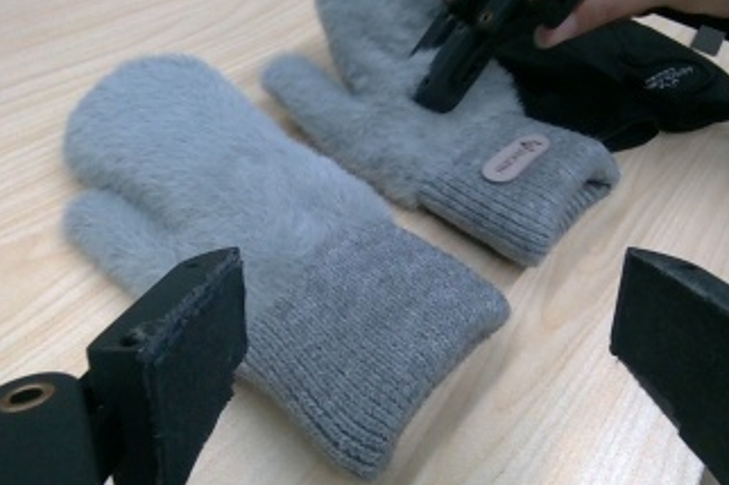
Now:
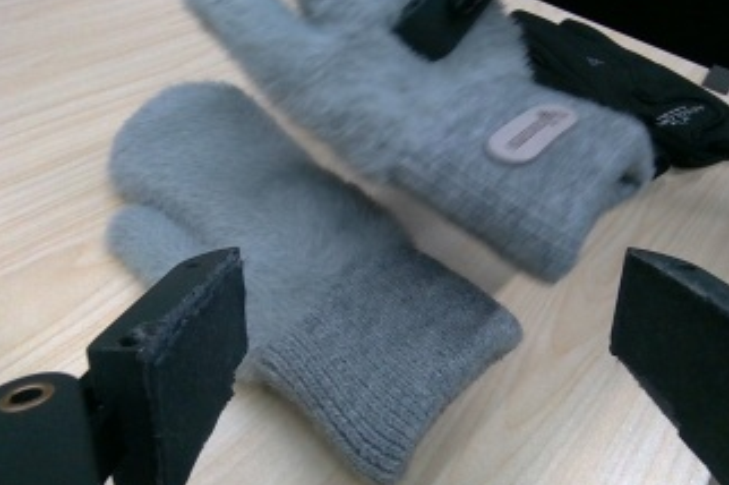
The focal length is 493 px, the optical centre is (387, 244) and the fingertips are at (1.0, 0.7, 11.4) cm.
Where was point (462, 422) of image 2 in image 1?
[449, 406]
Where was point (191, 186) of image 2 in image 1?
[150, 167]
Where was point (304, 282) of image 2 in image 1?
[274, 264]
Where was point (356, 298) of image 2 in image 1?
[331, 279]
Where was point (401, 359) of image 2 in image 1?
[381, 343]
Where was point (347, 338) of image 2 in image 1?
[322, 323]
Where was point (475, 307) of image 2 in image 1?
[459, 284]
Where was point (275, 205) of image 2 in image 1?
[240, 183]
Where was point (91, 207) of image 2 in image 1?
[46, 194]
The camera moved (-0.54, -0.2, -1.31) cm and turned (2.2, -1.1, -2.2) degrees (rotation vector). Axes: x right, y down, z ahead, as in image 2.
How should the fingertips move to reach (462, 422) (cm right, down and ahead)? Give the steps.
Same point in image 1: (449, 406)
Lens distortion: small
Corrected for the turn = (449, 406) rotated by (-2.2, 1.1, 2.2) degrees = (453, 430)
Shift in x = 453 - 462 = -9 px, too small to triangulate
Estimated depth ≈ 18.7 cm
Right of the camera = (x - centre x) × depth / focal length = (462 - 387) × 18.7 / 493 = 2.8 cm
Down from the camera = (y - centre y) × depth / focal length = (422 - 244) × 18.7 / 493 = 6.8 cm
From the fingertips = (right, down, depth) - fingertips = (2.8, 6.8, 18.7) - (1.0, 0.7, 11.4) = (1.8, 6.1, 7.3) cm
Is that point where the fingertips would close? no
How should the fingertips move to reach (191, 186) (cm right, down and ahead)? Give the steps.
Same point in image 1: (150, 167)
Lens distortion: small
Corrected for the turn = (150, 167) rotated by (-2.2, 1.1, 2.2) degrees = (166, 178)
Shift in x = 166 - 191 = -25 px
Pixels from centre = 166 - 387 = -221 px
Depth = (focal length × move right - pixels from centre × move ahead) / shift = (493 × (-0.54) - (-221) × (-1.31)) / (-25) = (-266.22 - 289.51) / (-25) = -555.73 / (-25) = 22.2 cm
Right of the camera = (x - centre x) × depth / focal length = (191 - 387) × 22.2 / 493 = -8.8 cm
Down from the camera = (y - centre y) × depth / focal length = (186 - 244) × 22.2 / 493 = -2.6 cm
From the fingertips = (right, down, depth) - fingertips = (-8.8, -2.6, 22.2) - (1.0, 0.7, 11.4) = (-9.8, -3.3, 10.8) cm
Is that point where the fingertips would close? no
